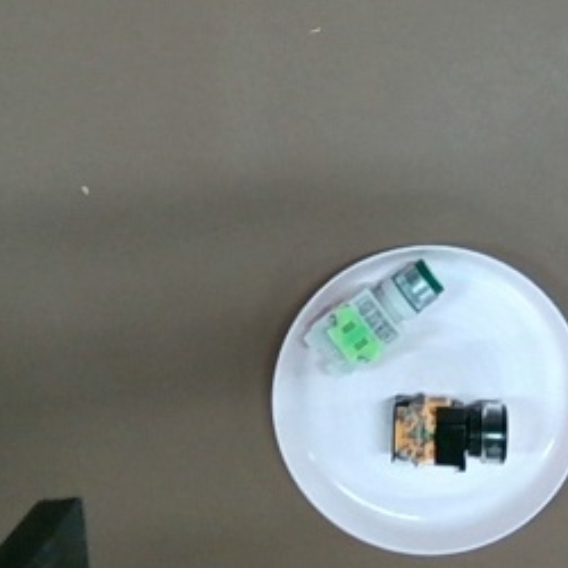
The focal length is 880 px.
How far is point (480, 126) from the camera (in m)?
0.523
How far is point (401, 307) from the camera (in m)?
0.500
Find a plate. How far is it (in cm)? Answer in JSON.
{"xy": [491, 341], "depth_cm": 52.4}
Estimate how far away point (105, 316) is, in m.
0.529
